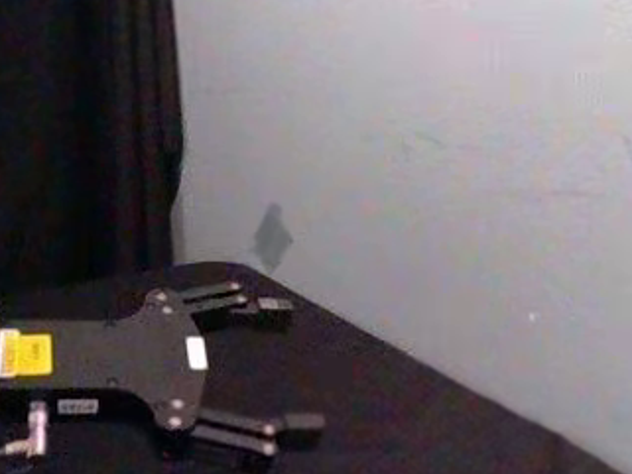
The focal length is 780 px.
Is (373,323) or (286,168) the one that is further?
(286,168)

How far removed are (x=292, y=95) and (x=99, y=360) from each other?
472mm

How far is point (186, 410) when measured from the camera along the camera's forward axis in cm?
32.7

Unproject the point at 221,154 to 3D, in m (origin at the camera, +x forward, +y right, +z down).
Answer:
(0.893, -0.109, -0.093)

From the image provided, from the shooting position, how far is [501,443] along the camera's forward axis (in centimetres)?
53.8

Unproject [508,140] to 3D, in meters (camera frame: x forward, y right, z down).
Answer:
(0.567, 0.132, -0.065)

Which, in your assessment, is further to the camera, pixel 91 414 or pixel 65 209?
pixel 65 209

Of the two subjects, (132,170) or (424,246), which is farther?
(132,170)

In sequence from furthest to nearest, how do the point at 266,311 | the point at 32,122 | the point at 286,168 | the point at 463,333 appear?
the point at 32,122 > the point at 286,168 > the point at 463,333 > the point at 266,311

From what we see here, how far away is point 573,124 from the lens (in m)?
0.525

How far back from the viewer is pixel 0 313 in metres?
0.754

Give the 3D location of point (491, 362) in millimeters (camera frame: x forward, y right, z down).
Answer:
(607, 133, 98)

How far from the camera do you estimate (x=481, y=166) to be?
59.0 centimetres

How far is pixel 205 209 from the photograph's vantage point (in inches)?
37.20

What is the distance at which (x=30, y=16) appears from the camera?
0.881 m

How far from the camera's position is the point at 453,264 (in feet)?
2.048

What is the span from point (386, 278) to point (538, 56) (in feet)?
0.760

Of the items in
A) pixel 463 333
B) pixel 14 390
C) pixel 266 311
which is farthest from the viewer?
pixel 463 333

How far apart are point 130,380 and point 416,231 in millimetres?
365

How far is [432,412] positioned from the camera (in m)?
0.576

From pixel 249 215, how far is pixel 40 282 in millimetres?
307

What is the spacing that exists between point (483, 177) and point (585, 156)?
85 mm

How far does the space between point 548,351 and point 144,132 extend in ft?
1.874
